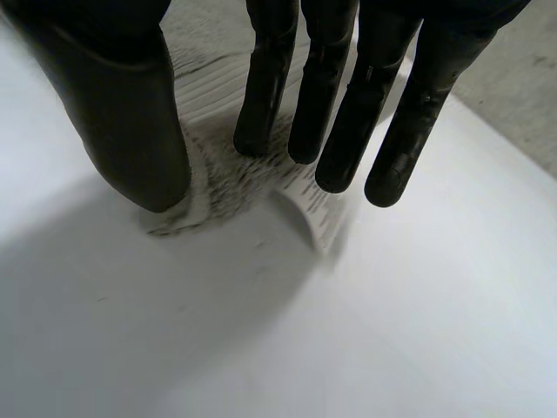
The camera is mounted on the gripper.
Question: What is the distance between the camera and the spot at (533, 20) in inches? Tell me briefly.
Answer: Somewhere near 19.1 in.

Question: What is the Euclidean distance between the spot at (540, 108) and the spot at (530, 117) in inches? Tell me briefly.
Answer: I get 0.7 in.

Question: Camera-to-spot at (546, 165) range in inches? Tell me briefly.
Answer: Maybe 21.9 in.

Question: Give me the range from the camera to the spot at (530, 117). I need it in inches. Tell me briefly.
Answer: I'd say 21.2 in.

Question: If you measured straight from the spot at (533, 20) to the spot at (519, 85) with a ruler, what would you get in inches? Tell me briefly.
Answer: Straight line: 3.5 in.

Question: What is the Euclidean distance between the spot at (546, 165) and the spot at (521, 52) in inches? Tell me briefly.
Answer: Roughly 7.3 in in a straight line.

